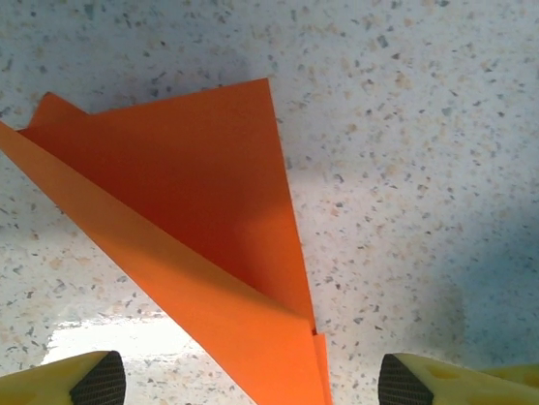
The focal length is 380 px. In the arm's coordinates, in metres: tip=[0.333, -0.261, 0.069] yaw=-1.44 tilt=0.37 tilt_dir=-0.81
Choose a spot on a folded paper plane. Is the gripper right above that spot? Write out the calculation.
Folded paper plane: at (197, 213)
Where the gripper would land: (208, 284)
Error right in the image ≈ -0.004 m
Error up in the image ≈ 0.031 m
Image right, in the arm's axes = (cos(yaw), sin(yaw)) = (cos(-1.44), sin(-1.44)) = (0.130, -0.991)
Image up, in the arm's axes = (-sin(yaw), cos(yaw)) = (0.991, 0.130)
Move = error right × image right + error up × image up = -0.004 × (0.130, -0.991) + 0.031 × (0.991, 0.130) = (0.030, 0.008) m
Goal = tip + move = (0.333, -0.261) + (0.030, 0.008) = (0.363, -0.253) m
Length of the move = √(0.030² + 0.008²) = 0.031 m
Lined up (within 0.02 m)? 0.031 ≥ 0.02, so no
